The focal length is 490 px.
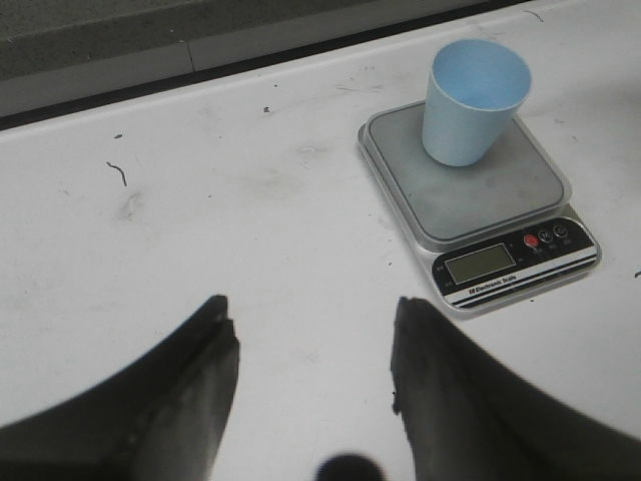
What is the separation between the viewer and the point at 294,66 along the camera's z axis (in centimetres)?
54.0

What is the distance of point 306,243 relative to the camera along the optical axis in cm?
42.6

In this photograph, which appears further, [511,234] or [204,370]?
[511,234]

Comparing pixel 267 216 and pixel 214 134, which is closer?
pixel 267 216

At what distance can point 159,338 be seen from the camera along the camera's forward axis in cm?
38.0

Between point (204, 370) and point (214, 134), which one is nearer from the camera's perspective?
point (204, 370)

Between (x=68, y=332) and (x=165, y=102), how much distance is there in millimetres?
245

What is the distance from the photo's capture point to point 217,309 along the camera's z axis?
0.111 metres

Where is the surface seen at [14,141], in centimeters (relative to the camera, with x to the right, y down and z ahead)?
(-29.3, -7.3, 47.4)

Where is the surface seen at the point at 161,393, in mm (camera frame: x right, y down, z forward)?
(-25, 27, 77)

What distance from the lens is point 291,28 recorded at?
0.516m

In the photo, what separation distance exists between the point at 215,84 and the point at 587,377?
1.422ft

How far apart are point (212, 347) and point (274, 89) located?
453 mm

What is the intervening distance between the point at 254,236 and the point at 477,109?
0.208 m

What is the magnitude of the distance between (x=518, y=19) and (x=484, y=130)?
0.305m

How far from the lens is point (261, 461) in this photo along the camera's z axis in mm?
337

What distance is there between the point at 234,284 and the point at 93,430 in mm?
342

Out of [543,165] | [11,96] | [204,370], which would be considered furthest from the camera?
[11,96]

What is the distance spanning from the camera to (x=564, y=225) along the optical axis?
16.44 inches

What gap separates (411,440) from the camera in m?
0.108

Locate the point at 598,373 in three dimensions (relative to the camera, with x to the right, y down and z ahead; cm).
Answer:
(21.0, 11.7, 37.5)

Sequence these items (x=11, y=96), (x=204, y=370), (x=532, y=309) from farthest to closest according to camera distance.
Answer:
(x=11, y=96)
(x=532, y=309)
(x=204, y=370)

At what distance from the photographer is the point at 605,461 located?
0.062m
